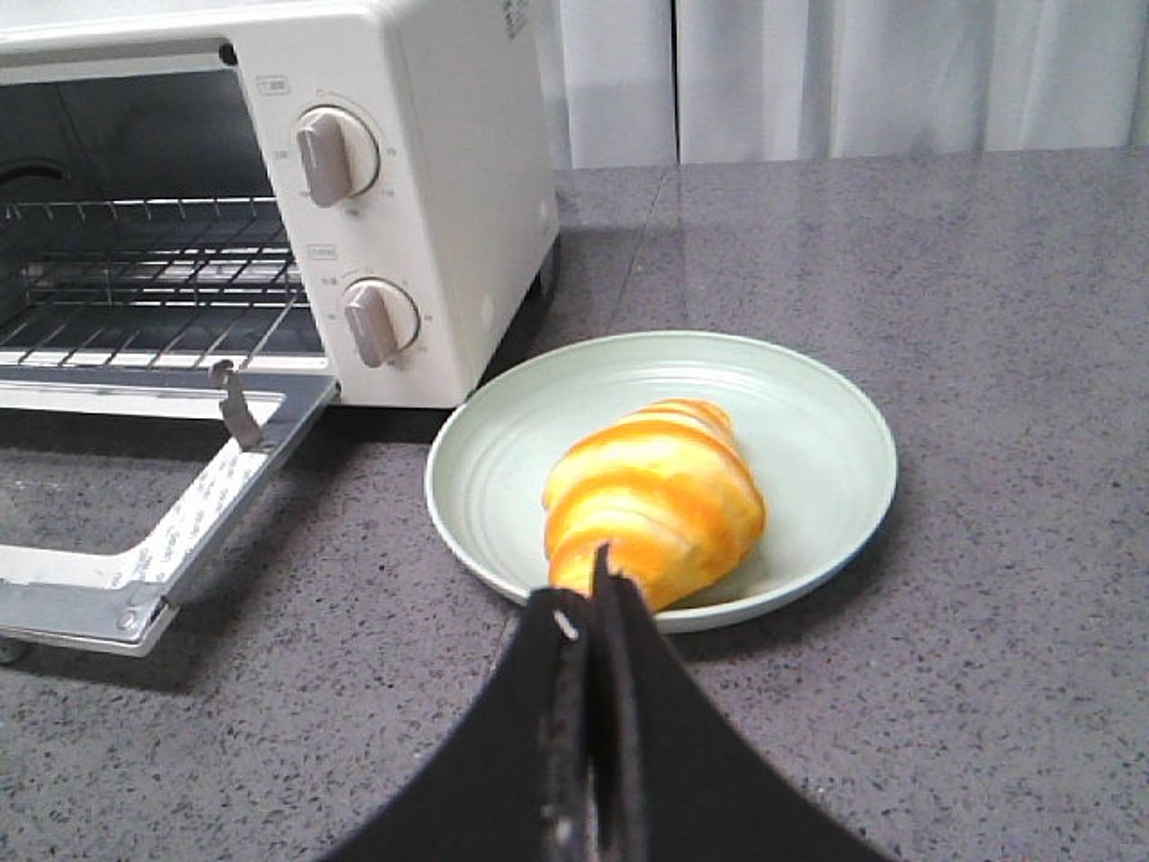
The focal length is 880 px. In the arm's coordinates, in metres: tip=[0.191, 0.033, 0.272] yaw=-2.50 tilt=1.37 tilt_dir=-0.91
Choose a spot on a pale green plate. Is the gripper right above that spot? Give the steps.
Pale green plate: at (815, 440)
Going straight down, the gripper lands: below the picture
Offset right in the picture ≈ 0.086 m
Offset up in the picture ≈ 0.248 m
Picture right, in the arm's axes = (cos(yaw), sin(yaw)) = (cos(-2.50), sin(-2.50)) = (-0.801, -0.598)
Picture up, in the arm's axes = (-sin(yaw), cos(yaw)) = (0.598, -0.801)
Move = offset right × picture right + offset up × picture up = 0.086 × (-0.801, -0.598) + 0.248 × (0.598, -0.801) = (0.079, -0.250) m
Target = tip + move = (0.191, 0.033) + (0.079, -0.250) = (0.270, -0.217) m
Distance to move = √(0.079² + (-0.250)²) = 0.262 m
Lined up (within 0.02 m)? 0.262 ≥ 0.02, so no
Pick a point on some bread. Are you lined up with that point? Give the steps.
Bread: at (659, 485)
Going straight down, the gripper lands: below the picture
Offset right in the picture ≈ 0.014 m
Offset up in the picture ≈ 0.161 m
Picture right, in the arm's axes = (cos(yaw), sin(yaw)) = (cos(-2.50), sin(-2.50)) = (-0.801, -0.598)
Picture up, in the arm's axes = (-sin(yaw), cos(yaw)) = (0.598, -0.801)
Move = offset right × picture right + offset up × picture up = 0.014 × (-0.801, -0.598) + 0.161 × (0.598, -0.801) = (0.085, -0.137) m
Target = tip + move = (0.191, 0.033) + (0.085, -0.137) = (0.276, -0.104) m
Distance to move = √(0.085² + (-0.137)²) = 0.161 m
Lined up (within 0.02 m)? 0.161 ≥ 0.02, so no
